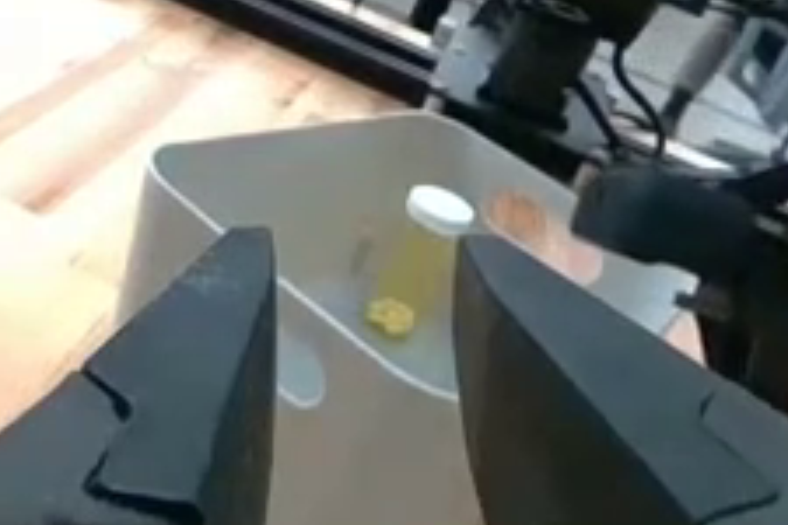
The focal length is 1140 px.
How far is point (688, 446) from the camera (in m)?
0.066
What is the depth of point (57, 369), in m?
0.380
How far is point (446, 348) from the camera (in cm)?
47.4
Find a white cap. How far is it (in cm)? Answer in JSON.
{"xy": [443, 211], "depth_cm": 44.8}
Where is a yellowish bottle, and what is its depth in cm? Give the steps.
Pixel: (411, 299)
Edge pixels: (397, 336), (446, 190)
Size in the image = sqrt((446 - 397)**2 + (336 - 190)**2) = 154 px
Real size ~ 6.5 cm
Distance = focal length * real size / size in the image = 1140 * 6.5 / 154 = 48.1 cm
